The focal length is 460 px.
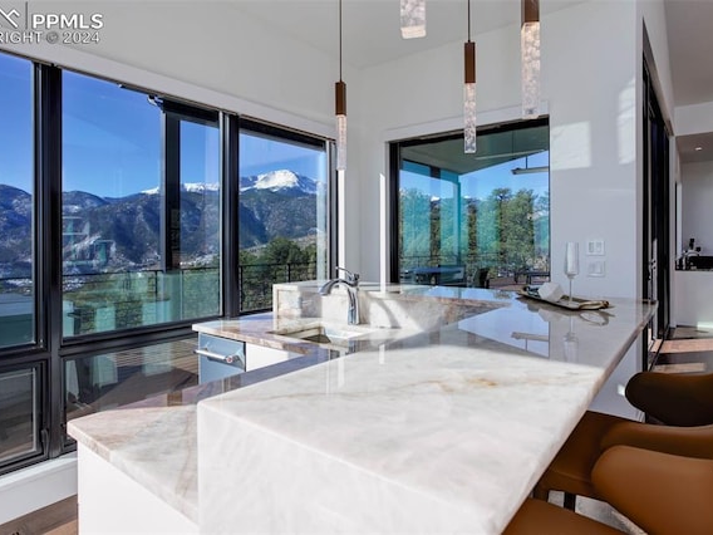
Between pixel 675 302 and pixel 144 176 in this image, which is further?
pixel 675 302

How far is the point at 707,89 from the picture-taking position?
237 inches

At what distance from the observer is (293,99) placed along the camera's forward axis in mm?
3850

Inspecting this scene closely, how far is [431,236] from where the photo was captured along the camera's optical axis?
4.31 meters

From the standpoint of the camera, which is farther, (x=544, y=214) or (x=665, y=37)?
(x=665, y=37)

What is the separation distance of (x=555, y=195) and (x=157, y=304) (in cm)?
288

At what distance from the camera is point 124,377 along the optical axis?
111 inches

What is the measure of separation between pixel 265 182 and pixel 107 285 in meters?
1.48

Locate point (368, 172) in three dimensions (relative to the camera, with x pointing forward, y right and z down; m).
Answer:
(4.54, 0.12, -0.93)

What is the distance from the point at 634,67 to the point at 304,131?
2432 mm

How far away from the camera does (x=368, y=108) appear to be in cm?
453

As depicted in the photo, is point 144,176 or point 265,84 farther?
point 265,84

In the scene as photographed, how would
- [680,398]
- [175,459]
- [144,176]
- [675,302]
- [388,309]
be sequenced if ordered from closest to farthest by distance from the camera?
[175,459]
[680,398]
[388,309]
[144,176]
[675,302]

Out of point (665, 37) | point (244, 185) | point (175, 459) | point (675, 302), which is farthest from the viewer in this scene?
point (675, 302)

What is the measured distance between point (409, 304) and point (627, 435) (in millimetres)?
1249

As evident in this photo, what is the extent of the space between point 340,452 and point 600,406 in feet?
10.1

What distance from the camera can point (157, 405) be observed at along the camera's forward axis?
1184 mm

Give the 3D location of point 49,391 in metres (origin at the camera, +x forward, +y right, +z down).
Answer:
(2.46, -1.66, 0.67)

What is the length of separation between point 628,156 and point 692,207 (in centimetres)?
803

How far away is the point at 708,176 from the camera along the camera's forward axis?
9159 mm

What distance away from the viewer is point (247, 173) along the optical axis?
141 inches

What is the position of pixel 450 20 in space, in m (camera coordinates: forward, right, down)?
(3.58, 0.72, -1.90)

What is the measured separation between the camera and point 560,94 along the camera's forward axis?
132 inches
